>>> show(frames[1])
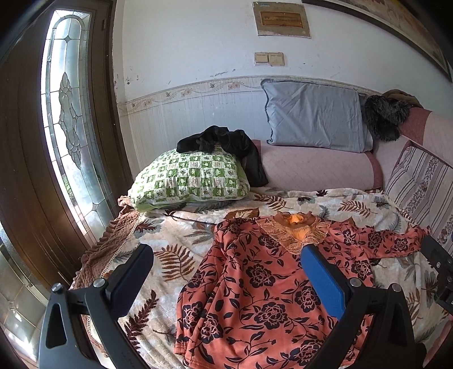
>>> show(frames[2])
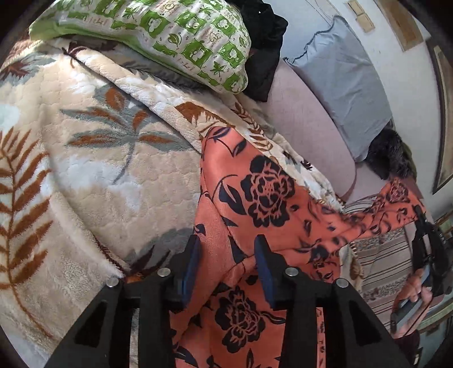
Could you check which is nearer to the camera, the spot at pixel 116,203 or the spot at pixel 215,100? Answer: spot at pixel 116,203
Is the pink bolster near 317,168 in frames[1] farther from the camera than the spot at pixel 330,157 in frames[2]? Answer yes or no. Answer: yes
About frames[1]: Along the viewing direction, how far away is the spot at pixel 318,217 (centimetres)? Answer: 58.1
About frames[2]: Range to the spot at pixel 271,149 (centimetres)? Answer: 42.1
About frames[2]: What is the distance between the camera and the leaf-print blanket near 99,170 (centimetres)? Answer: 12.7
